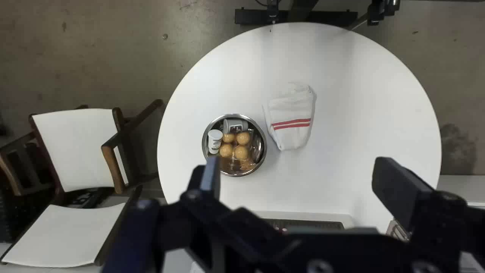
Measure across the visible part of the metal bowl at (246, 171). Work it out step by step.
Physical size: about 21.0 cm
Opposite edges: (211, 122), (259, 166)
Size in pixels = sqrt((259 - 211)^2 + (166 - 122)^2) = 65 px
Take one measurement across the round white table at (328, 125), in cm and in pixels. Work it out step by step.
Physical size: about 92.2 cm
Opposite edges: (166, 105), (440, 139)
Size in pixels = sqrt((440 - 166)^2 + (139 - 105)^2) = 276 px
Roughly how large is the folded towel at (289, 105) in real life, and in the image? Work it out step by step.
Physical size: about 22.0 cm
Opposite edges: (289, 82), (289, 149)
Size in pixels = 149 - 82 = 67 px
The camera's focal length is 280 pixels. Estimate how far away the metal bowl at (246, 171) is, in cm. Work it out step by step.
Depth = focal length * physical size / size in pixels = 280 * 21.0 / 65 = 90.5 cm
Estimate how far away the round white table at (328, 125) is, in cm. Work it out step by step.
Depth = focal length * physical size / size in pixels = 280 * 92.2 / 276 = 93.5 cm
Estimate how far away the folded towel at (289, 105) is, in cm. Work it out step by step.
Depth = focal length * physical size / size in pixels = 280 * 22.0 / 67 = 91.9 cm
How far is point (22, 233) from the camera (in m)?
1.343
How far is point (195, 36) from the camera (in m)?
1.702
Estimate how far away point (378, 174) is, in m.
0.156
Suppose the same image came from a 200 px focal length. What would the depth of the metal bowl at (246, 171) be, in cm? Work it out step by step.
Depth = focal length * physical size / size in pixels = 200 * 21.0 / 65 = 64.6 cm
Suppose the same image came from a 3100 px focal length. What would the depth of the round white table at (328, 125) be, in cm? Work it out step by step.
Depth = focal length * physical size / size in pixels = 3100 * 92.2 / 276 = 1035.6 cm
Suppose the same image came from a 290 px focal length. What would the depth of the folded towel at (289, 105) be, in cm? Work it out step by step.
Depth = focal length * physical size / size in pixels = 290 * 22.0 / 67 = 95.2 cm
